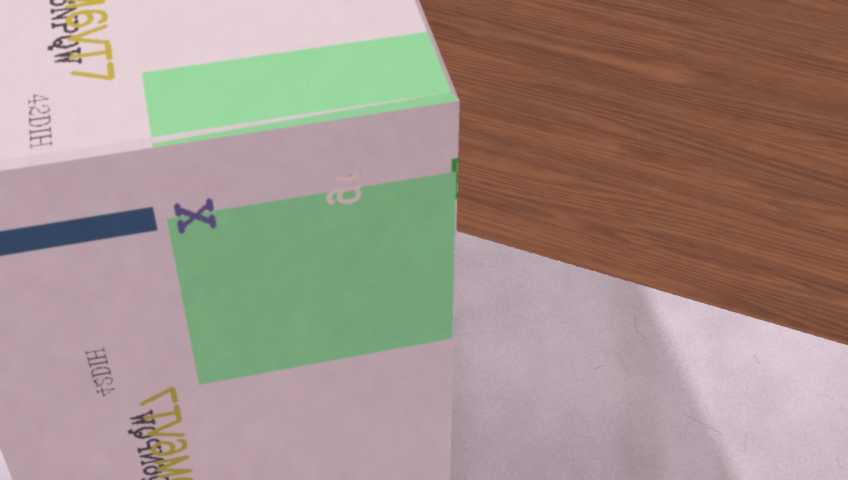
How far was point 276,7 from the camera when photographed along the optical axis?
161mm

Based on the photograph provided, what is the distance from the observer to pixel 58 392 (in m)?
0.17

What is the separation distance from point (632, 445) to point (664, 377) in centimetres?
2.6

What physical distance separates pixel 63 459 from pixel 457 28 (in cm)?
159.7

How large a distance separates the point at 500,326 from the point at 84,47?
23.8 centimetres

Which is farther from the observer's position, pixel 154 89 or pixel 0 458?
pixel 0 458

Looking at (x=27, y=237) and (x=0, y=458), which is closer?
(x=27, y=237)

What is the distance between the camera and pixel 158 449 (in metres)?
0.18

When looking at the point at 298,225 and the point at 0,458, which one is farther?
the point at 0,458

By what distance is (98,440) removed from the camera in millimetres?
176

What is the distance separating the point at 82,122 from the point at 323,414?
5.9 centimetres

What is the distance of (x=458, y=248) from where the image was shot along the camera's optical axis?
401mm

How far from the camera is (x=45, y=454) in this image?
0.577ft

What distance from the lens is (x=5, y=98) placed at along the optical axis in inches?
5.84

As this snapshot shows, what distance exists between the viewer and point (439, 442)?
0.20 metres

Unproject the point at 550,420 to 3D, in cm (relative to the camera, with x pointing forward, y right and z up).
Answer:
(35.6, 3.4, -4.9)

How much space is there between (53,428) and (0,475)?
0.19 meters

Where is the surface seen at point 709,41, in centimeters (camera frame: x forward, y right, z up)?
(172.1, 37.3, 25.9)

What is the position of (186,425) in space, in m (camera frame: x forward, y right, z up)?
(0.178, -0.032, -0.025)

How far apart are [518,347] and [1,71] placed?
24.0 cm

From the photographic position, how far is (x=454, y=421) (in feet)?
1.17
